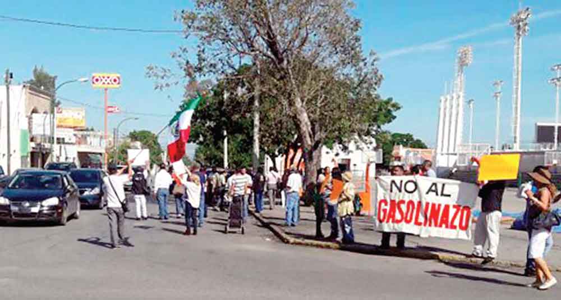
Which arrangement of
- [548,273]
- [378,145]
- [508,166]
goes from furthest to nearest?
1. [378,145]
2. [508,166]
3. [548,273]

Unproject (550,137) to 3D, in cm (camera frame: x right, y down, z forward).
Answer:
(3183, -142, 7781)

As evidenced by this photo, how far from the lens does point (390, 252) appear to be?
13156 mm

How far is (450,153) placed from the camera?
257ft

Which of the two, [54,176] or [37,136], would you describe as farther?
[37,136]

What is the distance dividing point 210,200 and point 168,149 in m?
12.0

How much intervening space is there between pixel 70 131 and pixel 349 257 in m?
72.3

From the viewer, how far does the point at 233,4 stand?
882 inches

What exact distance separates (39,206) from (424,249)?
958 centimetres

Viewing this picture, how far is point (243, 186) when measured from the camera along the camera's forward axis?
669 inches

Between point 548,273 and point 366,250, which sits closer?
point 548,273

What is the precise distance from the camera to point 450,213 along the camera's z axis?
12.6m

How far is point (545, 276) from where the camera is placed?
9.57 meters

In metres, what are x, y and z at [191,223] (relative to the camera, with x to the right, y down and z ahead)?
(-2.46, 2.04, 18.25)

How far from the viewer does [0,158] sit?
54844 mm

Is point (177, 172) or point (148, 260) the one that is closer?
point (148, 260)

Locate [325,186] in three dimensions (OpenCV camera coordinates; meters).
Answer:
(1.03, 0.85, 15.20)

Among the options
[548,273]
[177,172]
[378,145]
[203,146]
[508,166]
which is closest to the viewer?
[548,273]

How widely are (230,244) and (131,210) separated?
1029cm

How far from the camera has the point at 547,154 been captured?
58.6m

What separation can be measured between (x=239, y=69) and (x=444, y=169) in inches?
2142

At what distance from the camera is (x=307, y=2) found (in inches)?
900

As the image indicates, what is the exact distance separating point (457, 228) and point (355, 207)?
8963mm
